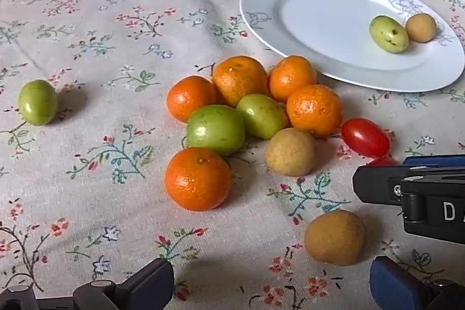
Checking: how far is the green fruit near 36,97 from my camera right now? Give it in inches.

Roughly 7.9in.

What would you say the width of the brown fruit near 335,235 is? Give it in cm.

My estimate is 2.8cm.

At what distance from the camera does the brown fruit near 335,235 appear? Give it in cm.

16.6cm, roughly.

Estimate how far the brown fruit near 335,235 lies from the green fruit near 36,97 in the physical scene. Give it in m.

Around 0.195m.

